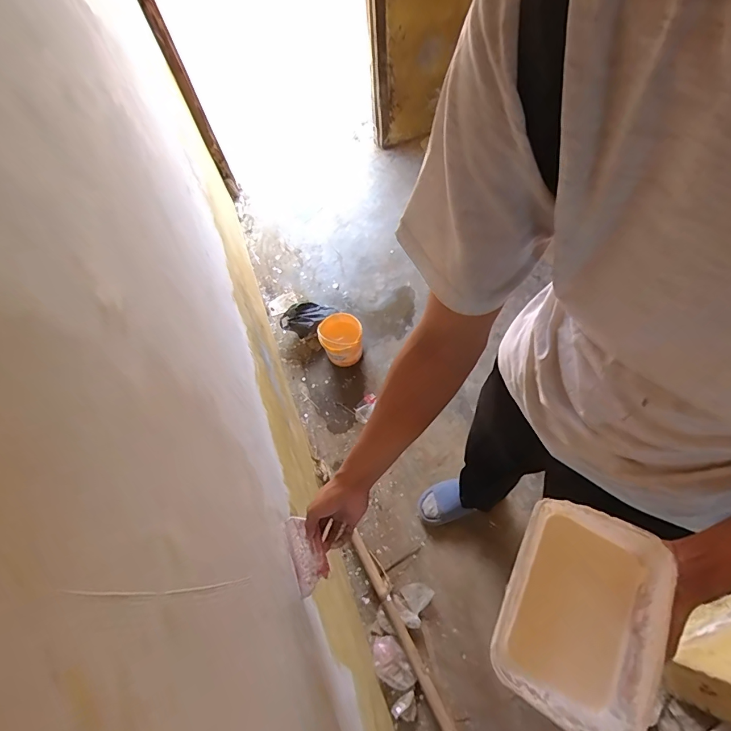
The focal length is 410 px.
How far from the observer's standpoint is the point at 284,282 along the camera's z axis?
5.597ft

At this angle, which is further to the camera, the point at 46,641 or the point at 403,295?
the point at 403,295

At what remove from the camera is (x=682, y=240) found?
0.712ft

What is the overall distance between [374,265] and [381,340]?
367 millimetres

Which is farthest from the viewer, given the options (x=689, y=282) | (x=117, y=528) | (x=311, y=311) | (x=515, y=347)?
(x=311, y=311)

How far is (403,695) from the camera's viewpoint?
1097 millimetres

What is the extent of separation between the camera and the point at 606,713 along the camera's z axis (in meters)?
0.340

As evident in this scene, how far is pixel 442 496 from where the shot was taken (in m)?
1.268

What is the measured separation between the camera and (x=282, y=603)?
579mm

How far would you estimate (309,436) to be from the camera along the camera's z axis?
142.0 cm

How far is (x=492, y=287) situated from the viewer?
13.59 inches

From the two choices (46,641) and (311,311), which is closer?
(46,641)

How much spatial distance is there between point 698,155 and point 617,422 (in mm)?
276

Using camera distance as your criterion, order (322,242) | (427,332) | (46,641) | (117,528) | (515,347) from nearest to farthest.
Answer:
(46,641) → (117,528) → (427,332) → (515,347) → (322,242)

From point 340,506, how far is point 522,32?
1.825 feet

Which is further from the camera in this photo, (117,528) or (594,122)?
(117,528)

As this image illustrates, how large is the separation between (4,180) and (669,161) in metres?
0.577

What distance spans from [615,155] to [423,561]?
123.8 cm

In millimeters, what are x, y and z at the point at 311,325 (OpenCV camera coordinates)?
(-204, -151, 1531)

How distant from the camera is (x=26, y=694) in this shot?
18.1 centimetres

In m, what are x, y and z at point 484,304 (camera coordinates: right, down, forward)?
(0.105, -0.054, 0.359)

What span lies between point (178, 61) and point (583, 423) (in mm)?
1664

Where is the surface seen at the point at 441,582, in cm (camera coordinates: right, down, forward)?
(22.5, 64.4, 120.8)
